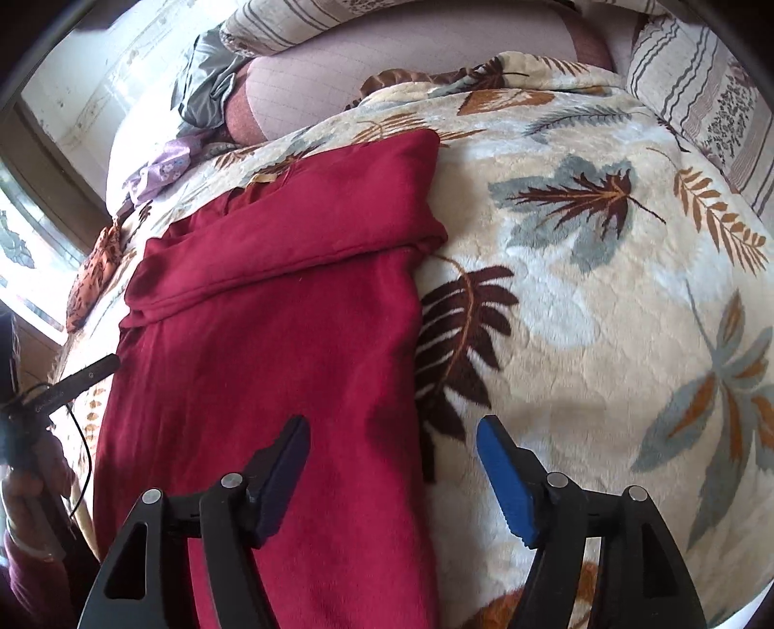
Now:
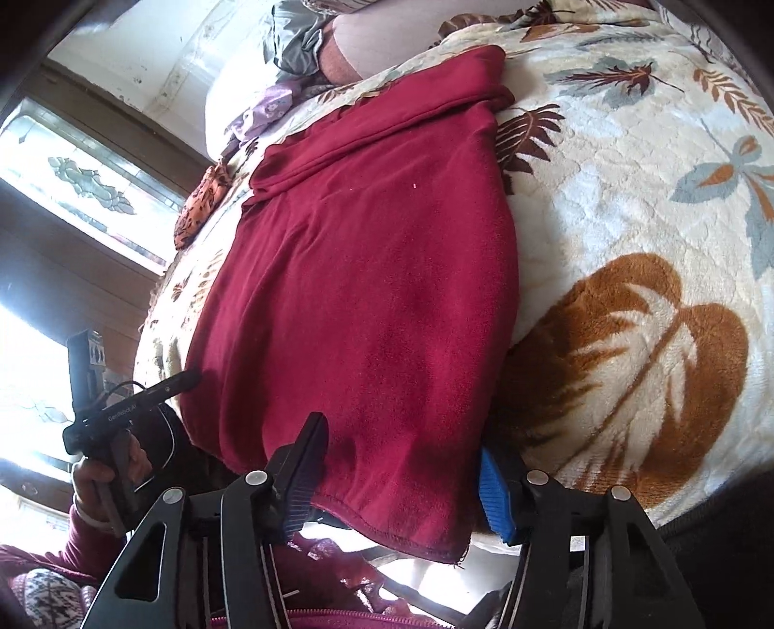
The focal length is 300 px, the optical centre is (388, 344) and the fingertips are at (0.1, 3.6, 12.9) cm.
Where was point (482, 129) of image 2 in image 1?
[399, 317]
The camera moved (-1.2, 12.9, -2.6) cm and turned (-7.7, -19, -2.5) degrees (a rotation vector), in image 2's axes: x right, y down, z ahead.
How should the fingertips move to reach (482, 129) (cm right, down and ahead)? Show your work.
Same point in image 1: (399, 317)
Lens distortion: too large to triangulate
Depth by eye ≈ 16.4 cm
Right of the camera ≈ 6.6 cm
Down from the camera ≈ -15.3 cm
Offset = (right, down, depth) − fingertips = (6.6, -15.3, 16.4) − (0.1, 3.6, 12.9) = (6.5, -18.9, 3.5) cm
Between the fingers? no
